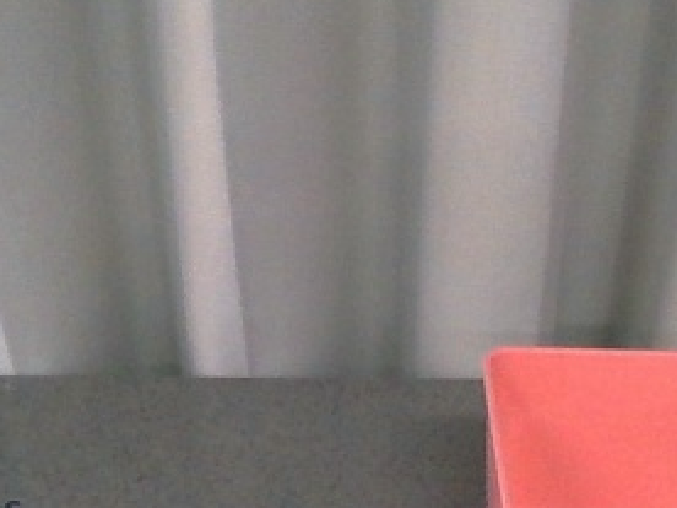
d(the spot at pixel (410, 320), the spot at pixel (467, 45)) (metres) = 0.199
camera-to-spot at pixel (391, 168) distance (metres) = 0.638
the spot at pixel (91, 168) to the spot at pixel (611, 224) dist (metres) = 0.345
